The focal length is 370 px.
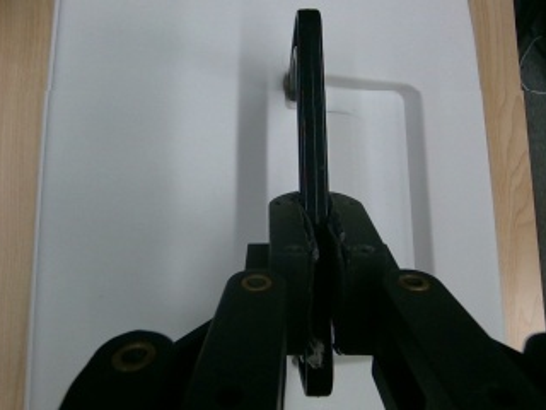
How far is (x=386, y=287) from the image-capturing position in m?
0.071

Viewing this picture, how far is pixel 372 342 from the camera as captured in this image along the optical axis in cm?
8.0

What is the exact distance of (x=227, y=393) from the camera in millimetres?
49

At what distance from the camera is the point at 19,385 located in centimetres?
23.7

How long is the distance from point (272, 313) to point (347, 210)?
41 millimetres

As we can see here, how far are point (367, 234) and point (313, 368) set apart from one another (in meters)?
0.034

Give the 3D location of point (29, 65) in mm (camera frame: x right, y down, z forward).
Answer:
(-170, -97, 262)

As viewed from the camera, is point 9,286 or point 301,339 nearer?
point 301,339

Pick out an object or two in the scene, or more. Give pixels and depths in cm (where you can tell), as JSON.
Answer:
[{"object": "thin handle", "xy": [309, 110], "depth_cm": 10.1}, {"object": "lid", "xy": [169, 171]}]

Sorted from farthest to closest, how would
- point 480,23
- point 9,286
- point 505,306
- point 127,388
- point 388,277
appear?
1. point 480,23
2. point 505,306
3. point 9,286
4. point 388,277
5. point 127,388

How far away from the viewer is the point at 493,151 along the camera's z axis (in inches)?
13.47

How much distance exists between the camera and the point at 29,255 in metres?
0.247

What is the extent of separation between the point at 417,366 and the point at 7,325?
0.270 metres

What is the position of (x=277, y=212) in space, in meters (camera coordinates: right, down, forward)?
(0.001, 0.002, 0.096)

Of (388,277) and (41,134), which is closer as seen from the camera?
(388,277)

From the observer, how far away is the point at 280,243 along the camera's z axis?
0.269 feet

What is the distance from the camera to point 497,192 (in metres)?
0.337

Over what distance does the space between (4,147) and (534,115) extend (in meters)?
1.379
